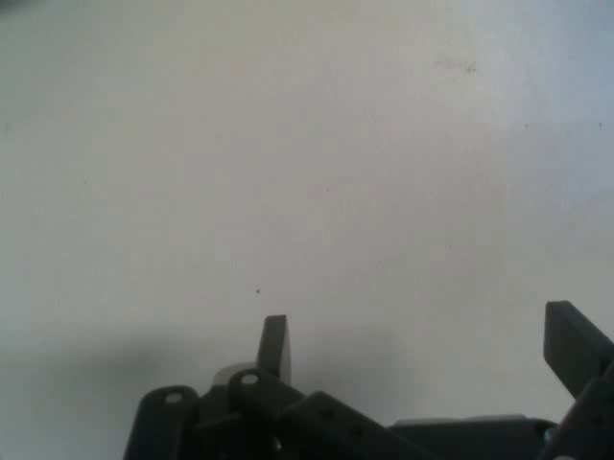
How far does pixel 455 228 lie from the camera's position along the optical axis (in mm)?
310

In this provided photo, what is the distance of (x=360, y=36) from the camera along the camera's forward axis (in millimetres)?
299

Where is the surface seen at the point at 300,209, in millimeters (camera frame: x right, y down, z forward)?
(-4, -11, 308)

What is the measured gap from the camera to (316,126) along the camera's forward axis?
30.4cm

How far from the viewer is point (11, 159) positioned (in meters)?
0.302

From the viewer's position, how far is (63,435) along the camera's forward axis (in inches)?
12.50

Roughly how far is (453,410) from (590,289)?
0.324 feet

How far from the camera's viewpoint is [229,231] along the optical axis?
1.011 ft

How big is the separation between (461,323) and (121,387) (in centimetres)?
18.7

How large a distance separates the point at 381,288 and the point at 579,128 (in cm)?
13.3

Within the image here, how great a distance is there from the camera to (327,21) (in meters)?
0.298

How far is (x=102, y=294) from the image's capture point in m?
0.308

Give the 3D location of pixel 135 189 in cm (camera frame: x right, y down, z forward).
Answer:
(-8.9, -2.1, 30.3)

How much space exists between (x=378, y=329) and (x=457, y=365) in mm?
48

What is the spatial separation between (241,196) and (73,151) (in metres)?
0.089

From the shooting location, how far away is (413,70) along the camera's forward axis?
0.989ft

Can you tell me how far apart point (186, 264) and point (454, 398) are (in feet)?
0.534

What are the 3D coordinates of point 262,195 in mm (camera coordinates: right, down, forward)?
(-24, -18, 307)
